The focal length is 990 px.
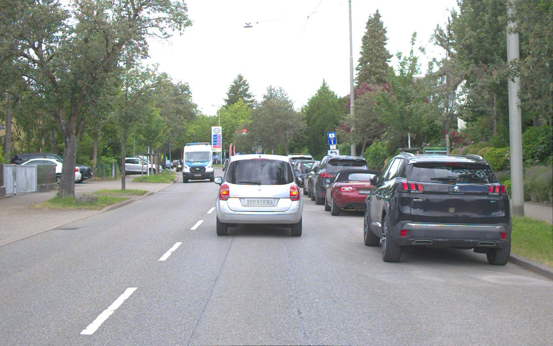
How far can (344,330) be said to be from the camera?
885cm

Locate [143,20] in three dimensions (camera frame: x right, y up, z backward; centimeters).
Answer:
(-437, 494, -3293)

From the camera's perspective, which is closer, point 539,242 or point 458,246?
point 458,246

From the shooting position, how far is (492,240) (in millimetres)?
13820

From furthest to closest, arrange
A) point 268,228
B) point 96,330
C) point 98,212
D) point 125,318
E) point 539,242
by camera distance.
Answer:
point 98,212
point 268,228
point 539,242
point 125,318
point 96,330

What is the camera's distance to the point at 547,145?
33.9m

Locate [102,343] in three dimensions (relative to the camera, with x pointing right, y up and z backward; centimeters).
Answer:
(-144, -144, -824)

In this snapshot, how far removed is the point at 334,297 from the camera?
35.9ft

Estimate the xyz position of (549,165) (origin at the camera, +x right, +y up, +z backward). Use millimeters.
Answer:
(9448, 153, -33938)

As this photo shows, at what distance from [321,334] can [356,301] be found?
2.08 metres

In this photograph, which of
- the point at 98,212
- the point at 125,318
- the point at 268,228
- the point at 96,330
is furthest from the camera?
the point at 98,212

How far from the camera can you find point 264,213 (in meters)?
17.9

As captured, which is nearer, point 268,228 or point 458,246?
point 458,246

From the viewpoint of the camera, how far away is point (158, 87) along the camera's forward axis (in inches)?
1682

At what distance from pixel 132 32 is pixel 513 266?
17.7 m

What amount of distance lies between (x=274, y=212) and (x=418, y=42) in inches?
695

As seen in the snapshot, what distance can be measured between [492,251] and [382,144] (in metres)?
49.8

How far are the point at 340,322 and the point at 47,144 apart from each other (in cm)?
5446

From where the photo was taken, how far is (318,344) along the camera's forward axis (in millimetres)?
8171

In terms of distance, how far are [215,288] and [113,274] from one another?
236 cm

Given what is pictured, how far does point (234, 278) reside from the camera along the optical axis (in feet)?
41.1

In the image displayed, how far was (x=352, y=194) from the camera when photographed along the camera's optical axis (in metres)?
25.7

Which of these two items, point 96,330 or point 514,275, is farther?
point 514,275
